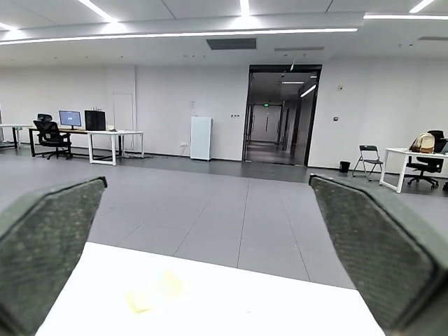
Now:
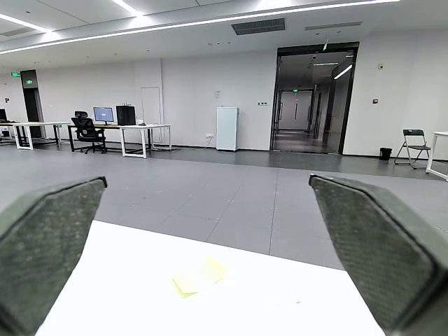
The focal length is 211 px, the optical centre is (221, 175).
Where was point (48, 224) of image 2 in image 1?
on the gripper
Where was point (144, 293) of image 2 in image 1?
[99, 310]
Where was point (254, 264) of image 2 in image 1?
[211, 277]
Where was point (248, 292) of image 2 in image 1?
[202, 304]
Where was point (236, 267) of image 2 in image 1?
[194, 279]
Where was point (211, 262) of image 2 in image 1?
[170, 276]
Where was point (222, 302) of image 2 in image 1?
[176, 315]
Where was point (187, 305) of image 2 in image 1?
[141, 320]
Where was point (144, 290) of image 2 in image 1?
[99, 307]
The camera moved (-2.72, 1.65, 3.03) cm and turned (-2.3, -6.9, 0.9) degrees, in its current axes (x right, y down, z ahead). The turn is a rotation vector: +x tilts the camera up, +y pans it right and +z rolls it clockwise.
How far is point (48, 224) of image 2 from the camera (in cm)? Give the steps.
In image 1: it moves with the camera, so can't triangulate
Estimated depth ≈ 7.0 cm
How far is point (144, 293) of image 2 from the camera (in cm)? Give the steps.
In image 1: (99, 310)
Lens distortion: small
Corrected for the turn = (99, 310) rotated by (2.3, 6.9, -0.9) degrees = (135, 293)
Parallax in x = 135 − 144 = -9 px, too small to triangulate
Estimated depth ≈ 33.6 cm
